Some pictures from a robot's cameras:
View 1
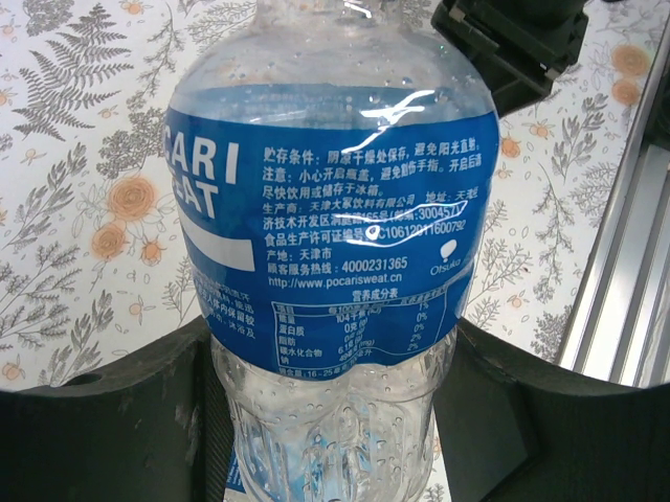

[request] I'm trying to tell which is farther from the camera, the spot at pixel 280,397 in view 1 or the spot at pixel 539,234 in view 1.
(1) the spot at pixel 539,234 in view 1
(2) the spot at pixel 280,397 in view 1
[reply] 1
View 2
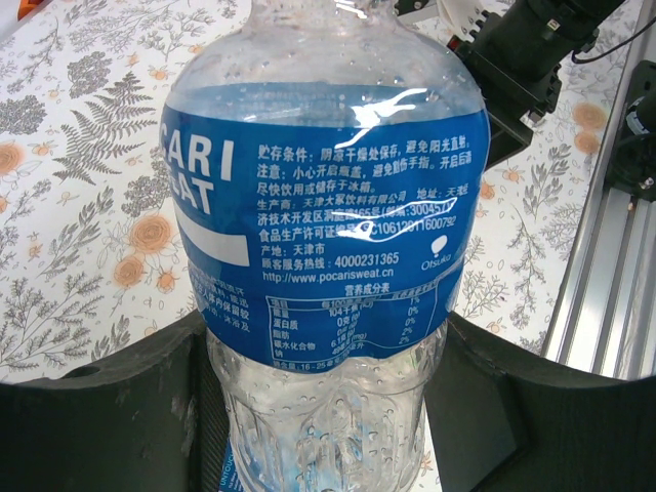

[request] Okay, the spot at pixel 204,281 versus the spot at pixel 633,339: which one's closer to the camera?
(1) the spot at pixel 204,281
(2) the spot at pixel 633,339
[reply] 1
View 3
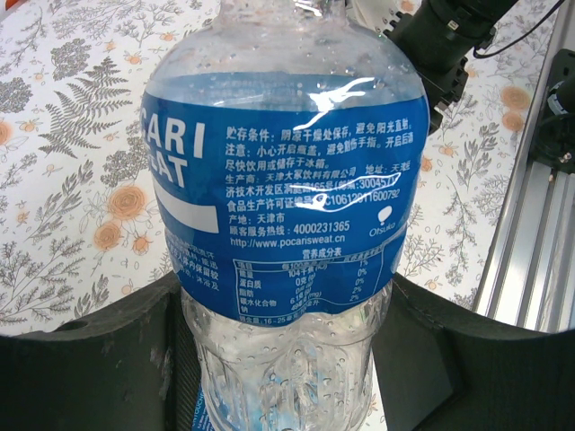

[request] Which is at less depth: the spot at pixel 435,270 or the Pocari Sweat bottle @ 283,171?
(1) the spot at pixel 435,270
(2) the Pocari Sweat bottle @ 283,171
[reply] 2
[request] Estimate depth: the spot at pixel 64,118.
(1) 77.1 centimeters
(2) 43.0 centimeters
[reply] 2
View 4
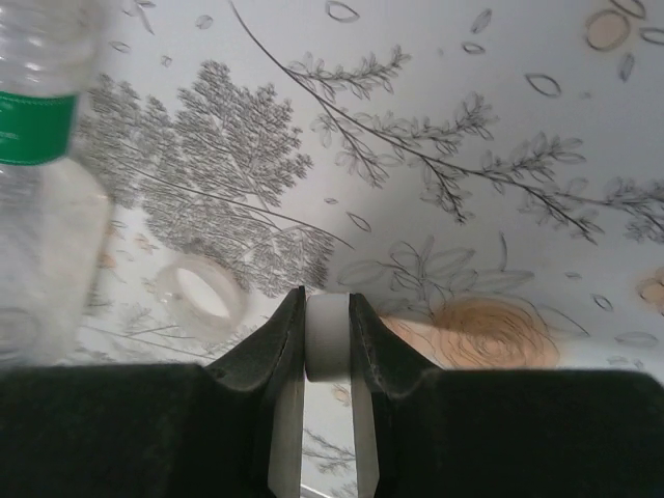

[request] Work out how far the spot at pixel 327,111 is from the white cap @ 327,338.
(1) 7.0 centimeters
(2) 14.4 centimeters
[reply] 1
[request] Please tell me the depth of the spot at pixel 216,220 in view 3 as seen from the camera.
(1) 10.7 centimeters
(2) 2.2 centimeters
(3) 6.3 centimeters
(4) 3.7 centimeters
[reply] 3
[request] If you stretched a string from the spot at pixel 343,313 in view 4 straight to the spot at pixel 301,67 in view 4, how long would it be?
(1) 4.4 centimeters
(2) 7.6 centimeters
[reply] 2
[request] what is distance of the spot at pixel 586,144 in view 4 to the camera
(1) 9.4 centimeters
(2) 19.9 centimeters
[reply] 1
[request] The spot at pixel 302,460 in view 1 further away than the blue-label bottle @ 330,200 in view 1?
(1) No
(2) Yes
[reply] 2
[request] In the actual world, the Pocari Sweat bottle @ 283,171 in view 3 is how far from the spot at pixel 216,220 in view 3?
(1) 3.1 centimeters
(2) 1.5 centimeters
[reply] 2
